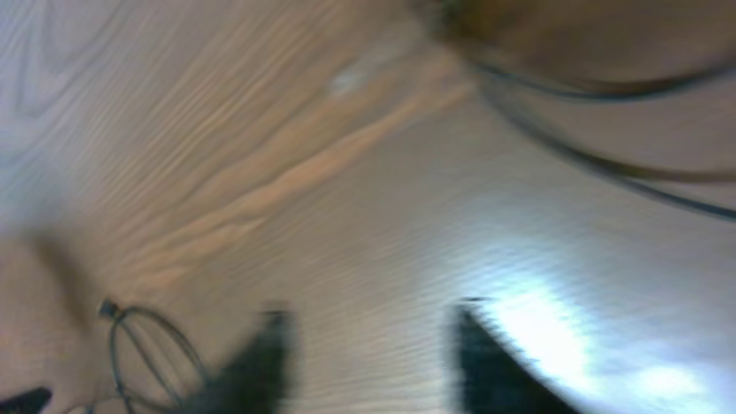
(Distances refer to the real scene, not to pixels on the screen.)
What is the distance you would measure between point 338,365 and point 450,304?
10.5 centimetres

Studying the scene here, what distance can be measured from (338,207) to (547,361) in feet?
0.49

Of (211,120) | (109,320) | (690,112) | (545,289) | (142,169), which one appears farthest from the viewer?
(109,320)

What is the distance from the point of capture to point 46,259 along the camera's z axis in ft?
1.46

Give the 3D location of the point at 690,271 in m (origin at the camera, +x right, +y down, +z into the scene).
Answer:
(0.147, 0.030, 0.167)

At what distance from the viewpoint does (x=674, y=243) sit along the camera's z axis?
16.7 centimetres

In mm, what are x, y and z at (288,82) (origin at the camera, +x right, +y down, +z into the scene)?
(-49, -79, 239)

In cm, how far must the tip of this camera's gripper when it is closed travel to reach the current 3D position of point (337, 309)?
17.4

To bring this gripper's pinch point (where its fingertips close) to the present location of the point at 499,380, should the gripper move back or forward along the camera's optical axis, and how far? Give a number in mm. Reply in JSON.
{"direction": "back", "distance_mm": 29}

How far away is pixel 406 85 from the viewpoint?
0.673ft

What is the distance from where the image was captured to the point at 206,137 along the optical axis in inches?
11.09

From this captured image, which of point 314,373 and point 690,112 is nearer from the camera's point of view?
point 690,112

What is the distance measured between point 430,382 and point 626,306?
0.12 meters

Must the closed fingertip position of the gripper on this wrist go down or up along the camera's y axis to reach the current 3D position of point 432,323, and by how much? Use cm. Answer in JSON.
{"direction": "down", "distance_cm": 3.9}

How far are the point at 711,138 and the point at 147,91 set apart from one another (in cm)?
35.7

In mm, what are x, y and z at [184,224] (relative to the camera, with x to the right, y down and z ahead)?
(-153, 16, 317)

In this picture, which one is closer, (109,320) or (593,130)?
(593,130)

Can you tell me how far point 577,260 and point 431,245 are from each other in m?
0.08

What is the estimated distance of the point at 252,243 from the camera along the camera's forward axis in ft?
0.94

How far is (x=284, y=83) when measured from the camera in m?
0.24

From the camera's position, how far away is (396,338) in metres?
0.25

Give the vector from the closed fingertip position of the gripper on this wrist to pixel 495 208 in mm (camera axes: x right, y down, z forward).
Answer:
(70, -33, 104)

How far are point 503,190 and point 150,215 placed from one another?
0.988 feet

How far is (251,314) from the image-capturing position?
1.000 feet

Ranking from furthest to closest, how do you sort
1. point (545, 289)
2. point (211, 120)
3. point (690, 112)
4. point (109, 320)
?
point (109, 320)
point (211, 120)
point (545, 289)
point (690, 112)

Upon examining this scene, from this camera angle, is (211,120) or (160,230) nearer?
(211,120)

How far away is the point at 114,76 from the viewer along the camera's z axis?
1.030 feet
